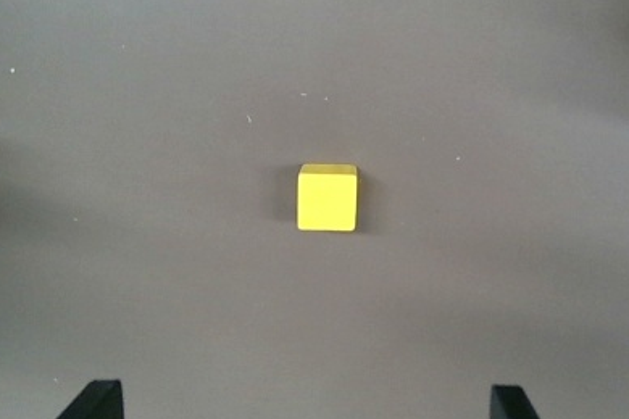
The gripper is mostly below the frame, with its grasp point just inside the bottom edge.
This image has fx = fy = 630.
Q: How far ahead of the fingertips is the yellow block @ (329, 195), measured along the gripper's pointing direction in cm? Roughly is fine.
A: 37 centimeters.
